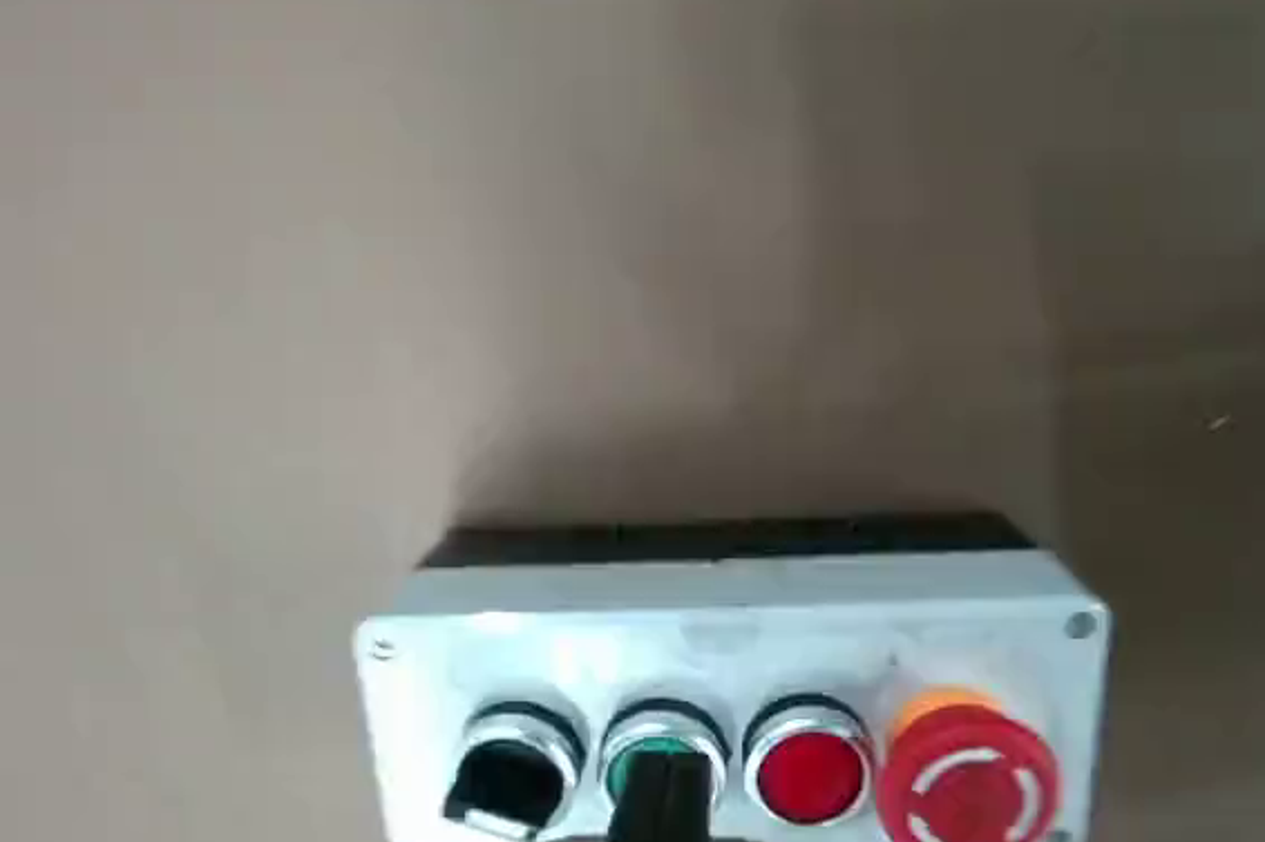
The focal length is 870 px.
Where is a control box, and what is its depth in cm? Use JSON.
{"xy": [881, 682], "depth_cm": 19.6}
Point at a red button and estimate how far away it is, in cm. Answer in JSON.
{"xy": [971, 778], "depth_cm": 18.1}
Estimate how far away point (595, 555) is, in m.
0.232
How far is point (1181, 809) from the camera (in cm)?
28.6
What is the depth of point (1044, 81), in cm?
22.2
